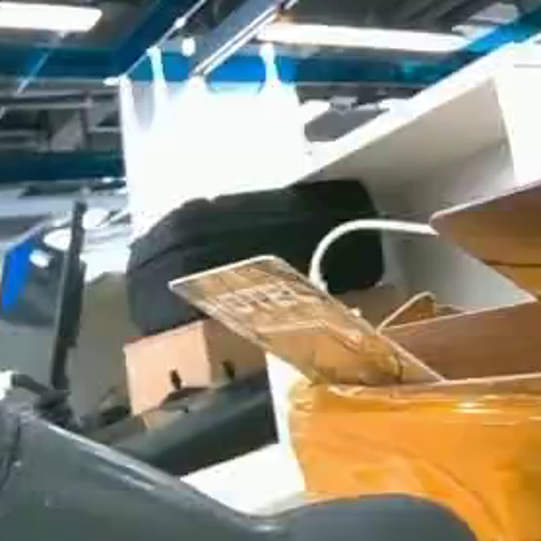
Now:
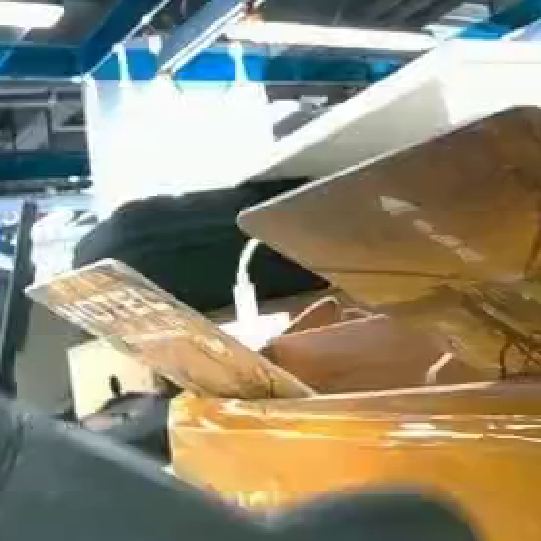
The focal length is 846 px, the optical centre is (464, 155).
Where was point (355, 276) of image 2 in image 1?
[527, 269]
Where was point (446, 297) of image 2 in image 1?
out of view
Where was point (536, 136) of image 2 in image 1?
out of view
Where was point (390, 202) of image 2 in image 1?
out of view
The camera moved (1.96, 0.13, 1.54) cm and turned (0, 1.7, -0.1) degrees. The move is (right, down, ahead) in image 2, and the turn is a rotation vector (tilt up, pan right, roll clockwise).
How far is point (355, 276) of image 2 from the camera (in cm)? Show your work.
Same point in image 1: (527, 269)
Lens distortion: small
Without the rotation = (527, 269) rotated by (0, -1.7, 0.1) degrees = (502, 269)
Parallax in x = 502 - 355 = 147 px
Pixels from centre = 502 - 464 = 38 px
Depth = (focal length * move right - pixels from centre * move ahead) / parallax = (846 * 1.96 - 38 * 1.54) / 147 = (1658.16 - 58.52) / 147 = 1599.64 / 147 = 10.9 cm
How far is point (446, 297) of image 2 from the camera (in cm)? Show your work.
Same point in image 1: out of view, so can't triangulate
Depth ~ 10.8 cm
